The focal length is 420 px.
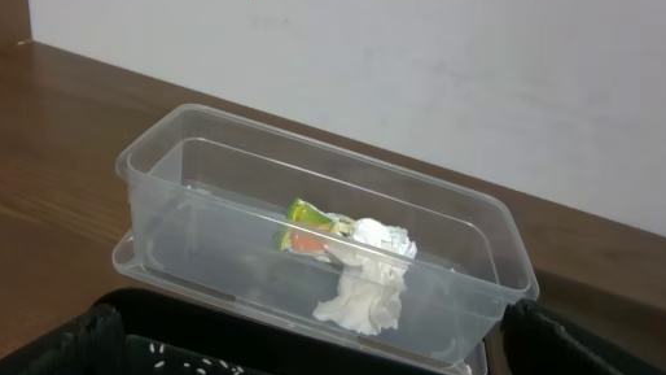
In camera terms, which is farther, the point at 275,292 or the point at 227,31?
the point at 227,31

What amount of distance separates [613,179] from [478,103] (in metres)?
0.23

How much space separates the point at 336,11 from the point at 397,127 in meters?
0.19

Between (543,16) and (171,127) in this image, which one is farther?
(543,16)

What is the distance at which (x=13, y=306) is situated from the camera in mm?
290

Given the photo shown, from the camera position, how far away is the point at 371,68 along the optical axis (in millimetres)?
593

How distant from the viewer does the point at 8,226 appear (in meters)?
0.34

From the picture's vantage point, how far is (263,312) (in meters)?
0.34

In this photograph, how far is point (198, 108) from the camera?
1.258 feet

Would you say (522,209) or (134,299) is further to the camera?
(522,209)

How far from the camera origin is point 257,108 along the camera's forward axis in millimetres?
648

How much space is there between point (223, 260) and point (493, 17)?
1.488 feet

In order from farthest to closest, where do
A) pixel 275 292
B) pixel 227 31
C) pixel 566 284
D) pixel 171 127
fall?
pixel 227 31
pixel 566 284
pixel 171 127
pixel 275 292

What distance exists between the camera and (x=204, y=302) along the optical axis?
0.34m

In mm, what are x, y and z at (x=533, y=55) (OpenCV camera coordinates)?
(261, -173, 557)

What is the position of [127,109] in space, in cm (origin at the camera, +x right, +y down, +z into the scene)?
(-27.7, -10.5, 54.9)

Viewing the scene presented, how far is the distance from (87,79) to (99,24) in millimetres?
96

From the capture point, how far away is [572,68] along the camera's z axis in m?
0.56

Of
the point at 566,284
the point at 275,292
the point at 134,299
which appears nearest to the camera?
the point at 134,299

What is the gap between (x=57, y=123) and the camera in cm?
48.3

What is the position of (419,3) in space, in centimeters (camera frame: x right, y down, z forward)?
(11.1, -23.8, 54.2)

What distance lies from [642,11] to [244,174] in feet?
1.68

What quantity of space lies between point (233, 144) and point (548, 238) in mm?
426
